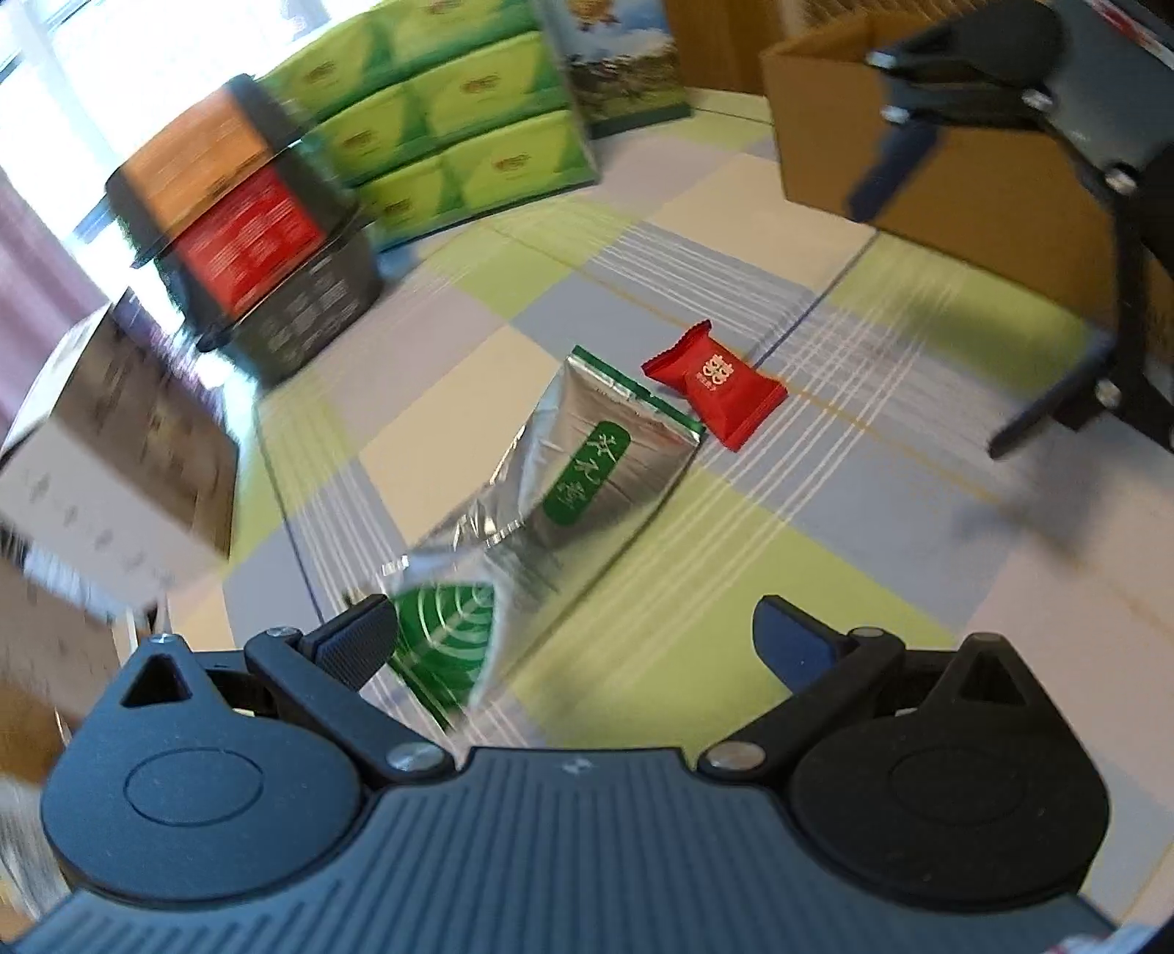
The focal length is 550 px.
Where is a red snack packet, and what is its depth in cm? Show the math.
Position in the image: (723, 389)
Edge pixels: (676, 344), (761, 422)
Apparent size = sqrt((761 - 676)**2 + (422 - 344)**2) = 115 px
Real size ~ 6.1 cm
Depth = focal length * real size / apparent size = 550 * 6.1 / 115 = 29.2 cm
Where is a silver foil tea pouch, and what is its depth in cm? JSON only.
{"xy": [601, 452], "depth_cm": 25.4}
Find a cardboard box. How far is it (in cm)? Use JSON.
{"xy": [996, 200], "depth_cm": 23.5}
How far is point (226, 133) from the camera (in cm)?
30.3
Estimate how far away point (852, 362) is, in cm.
27.5
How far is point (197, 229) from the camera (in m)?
0.33
